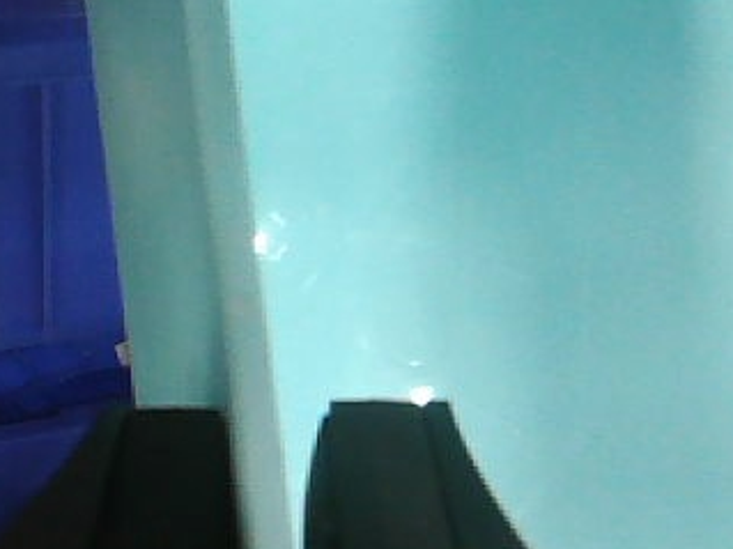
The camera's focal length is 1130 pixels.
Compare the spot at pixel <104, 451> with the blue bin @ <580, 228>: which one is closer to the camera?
The spot at pixel <104, 451>
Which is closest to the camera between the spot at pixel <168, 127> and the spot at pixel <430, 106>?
The spot at pixel <168, 127>
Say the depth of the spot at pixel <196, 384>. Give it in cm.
Around 12.5 cm
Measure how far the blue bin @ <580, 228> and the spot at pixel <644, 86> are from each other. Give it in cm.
Around 3.5 cm
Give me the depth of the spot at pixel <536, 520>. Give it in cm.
Around 21.9 cm
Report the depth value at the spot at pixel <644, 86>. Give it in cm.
Around 23.7 cm
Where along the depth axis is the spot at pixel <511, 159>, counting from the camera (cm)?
Around 22.5 cm
